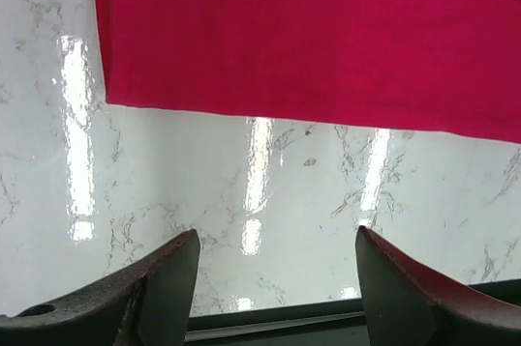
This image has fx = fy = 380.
The forward offset of the shirt at (352, 32) from the gripper's fingertips along the gripper's axis is 7 inches.
To line up with the shirt at (352, 32), the gripper must shift right.
Counting only the direction the gripper points, the dark mounting rail at (274, 327) is ahead of the jaw tips by 2 inches.
